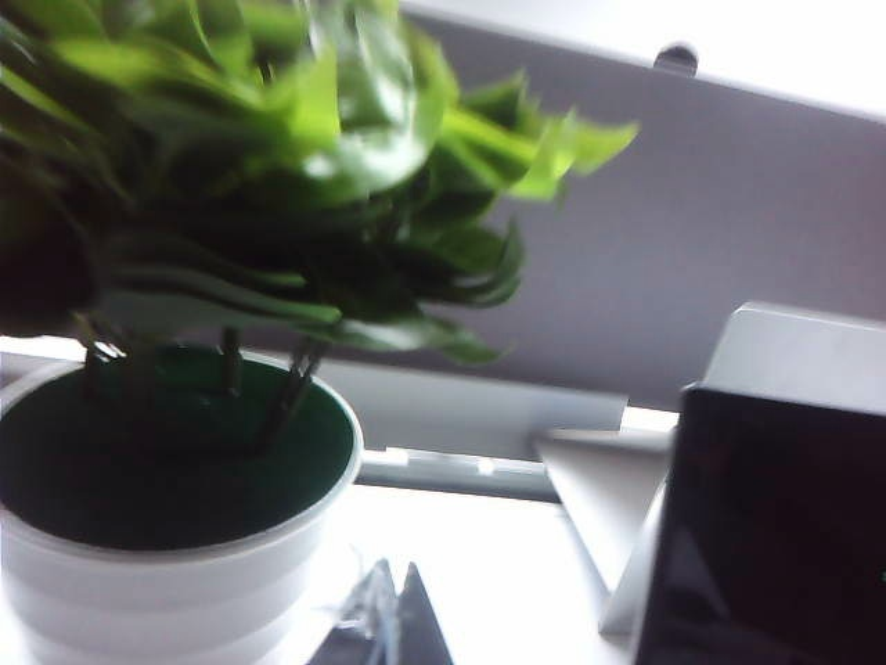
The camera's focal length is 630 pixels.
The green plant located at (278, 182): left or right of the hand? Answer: Confirmed: left.
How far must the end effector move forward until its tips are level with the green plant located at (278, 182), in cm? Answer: Estimated 11 cm.
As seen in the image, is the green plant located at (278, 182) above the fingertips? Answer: Yes.
